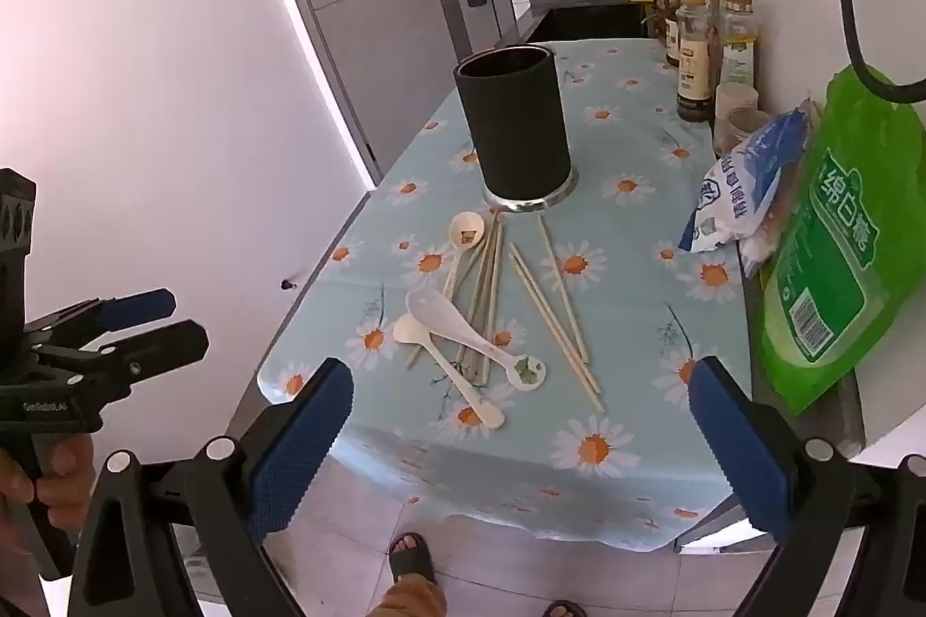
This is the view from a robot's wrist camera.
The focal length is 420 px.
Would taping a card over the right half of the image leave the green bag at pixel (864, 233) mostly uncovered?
no
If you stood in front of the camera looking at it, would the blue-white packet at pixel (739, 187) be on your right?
no
